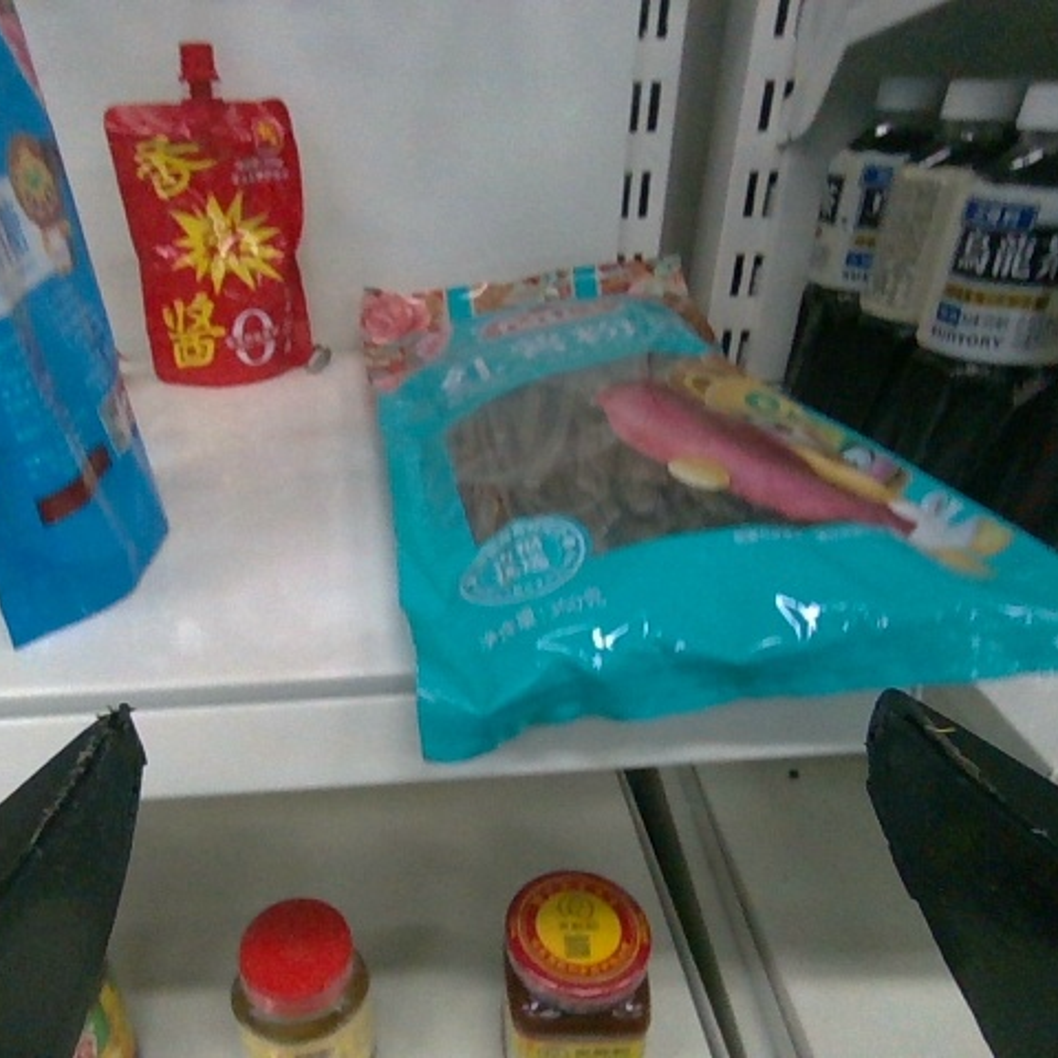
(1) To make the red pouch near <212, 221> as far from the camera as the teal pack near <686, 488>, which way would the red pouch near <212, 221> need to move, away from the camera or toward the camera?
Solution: Toward the camera.
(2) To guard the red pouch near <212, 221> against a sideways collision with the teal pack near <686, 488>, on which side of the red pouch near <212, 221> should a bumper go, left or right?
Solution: Right.
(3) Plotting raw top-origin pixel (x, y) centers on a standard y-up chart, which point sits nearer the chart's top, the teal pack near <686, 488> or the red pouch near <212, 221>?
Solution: The teal pack.
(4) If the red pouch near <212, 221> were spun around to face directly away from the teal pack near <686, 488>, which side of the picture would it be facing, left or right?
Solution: Left.
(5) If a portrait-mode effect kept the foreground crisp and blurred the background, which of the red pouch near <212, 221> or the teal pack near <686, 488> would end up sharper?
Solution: The teal pack.
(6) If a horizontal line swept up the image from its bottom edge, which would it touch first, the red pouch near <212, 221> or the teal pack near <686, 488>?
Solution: The teal pack.
